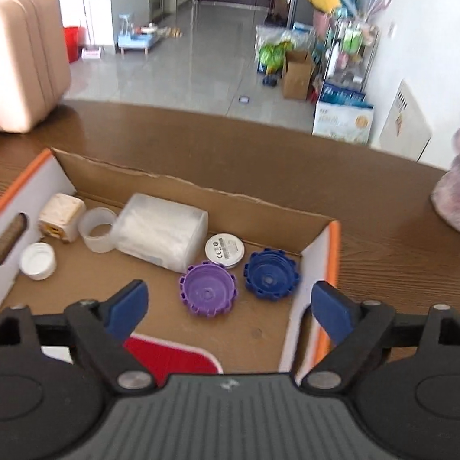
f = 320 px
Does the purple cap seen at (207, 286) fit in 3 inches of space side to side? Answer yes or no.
yes

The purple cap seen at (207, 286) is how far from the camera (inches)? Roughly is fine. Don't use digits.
eleven inches

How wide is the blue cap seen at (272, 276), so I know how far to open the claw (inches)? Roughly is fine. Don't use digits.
two inches

